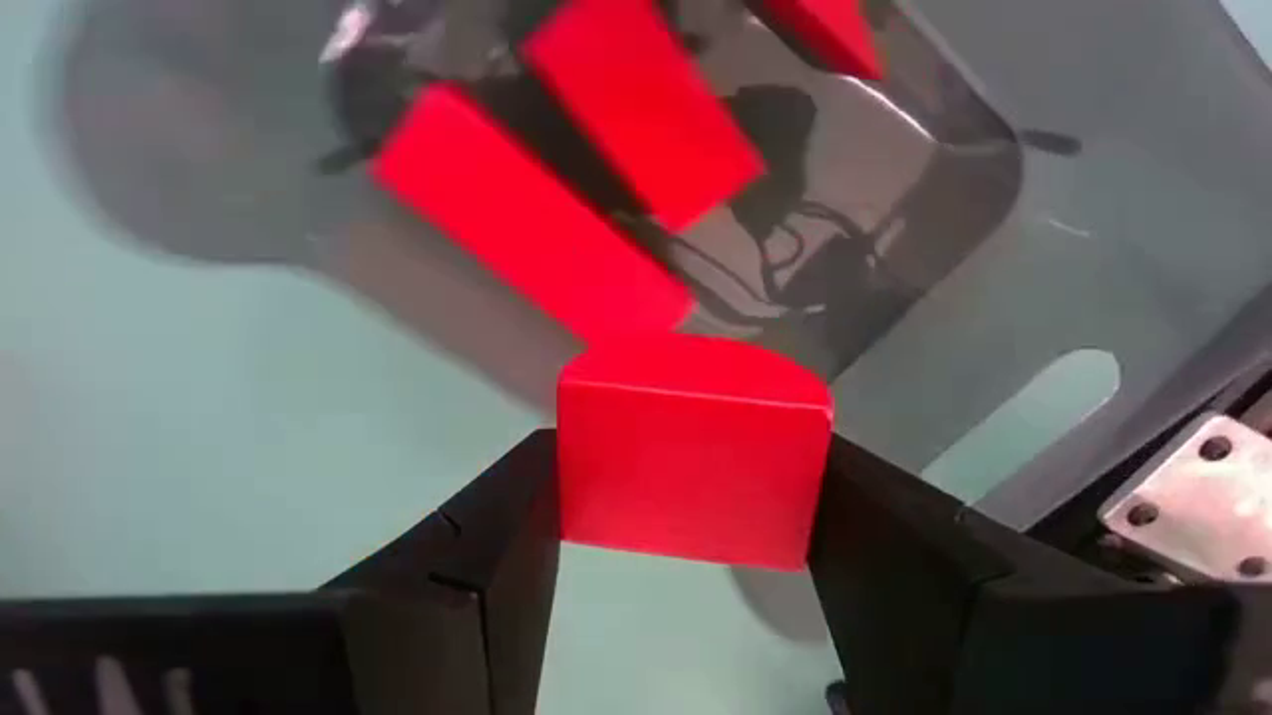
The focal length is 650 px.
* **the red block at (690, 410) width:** 38 millimeters
